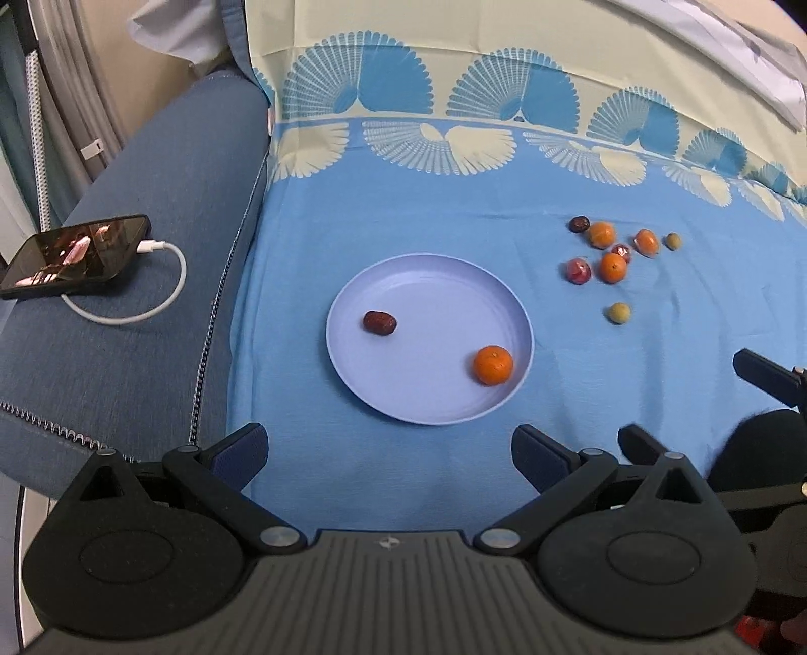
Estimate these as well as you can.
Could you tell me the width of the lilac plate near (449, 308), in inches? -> Maybe 7.8in.
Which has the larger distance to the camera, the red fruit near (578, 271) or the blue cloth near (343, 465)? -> I'd go with the red fruit.
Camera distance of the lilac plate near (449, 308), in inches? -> Estimated at 15.2in.
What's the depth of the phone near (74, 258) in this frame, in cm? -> Estimated at 21.1cm.
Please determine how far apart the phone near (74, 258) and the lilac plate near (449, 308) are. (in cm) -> Somewhere around 35.7cm.
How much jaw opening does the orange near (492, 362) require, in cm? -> Approximately 3.7cm.
